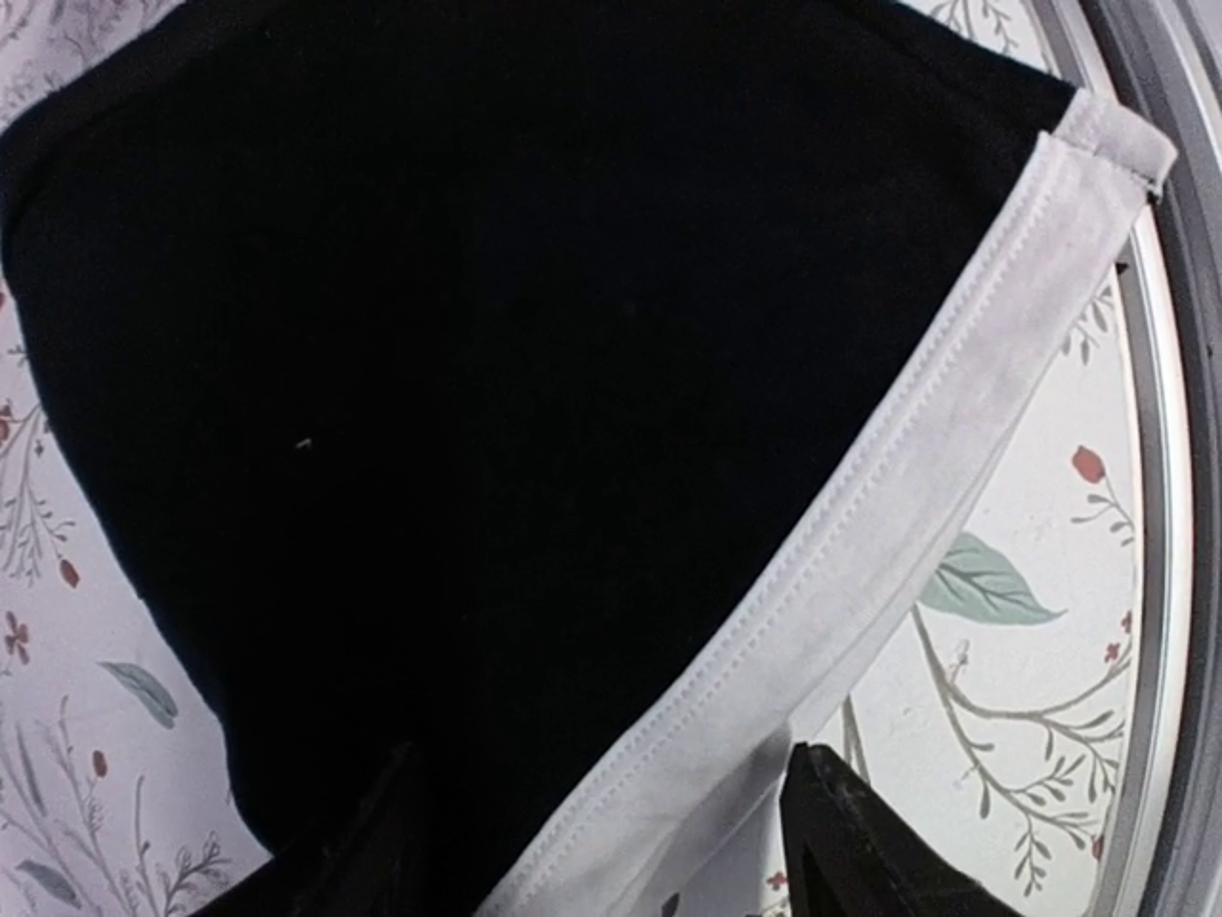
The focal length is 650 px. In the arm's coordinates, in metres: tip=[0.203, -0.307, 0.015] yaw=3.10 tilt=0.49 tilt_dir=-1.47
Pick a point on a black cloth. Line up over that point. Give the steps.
Black cloth: at (464, 329)
Where the gripper would land: (607, 778)
Offset right in the picture ≈ -0.023 m
Offset up in the picture ≈ 0.071 m
Picture right, in the arm's axes = (cos(yaw), sin(yaw)) = (cos(3.10), sin(3.10)) = (-0.999, 0.042)
Picture up, in the arm's axes = (-sin(yaw), cos(yaw)) = (-0.042, -0.999)
Move = offset right * picture right + offset up * picture up = -0.023 * (-0.999, 0.042) + 0.071 * (-0.042, -0.999) = (0.020, -0.072) m
Goal = tip + move = (0.203, -0.307) + (0.020, -0.072) = (0.223, -0.379) m
Distance to move = sqrt(0.020^2 + (-0.072)^2) = 0.075 m
Lined up before moving (within 0.02 m)? 0.075 >= 0.02, so no
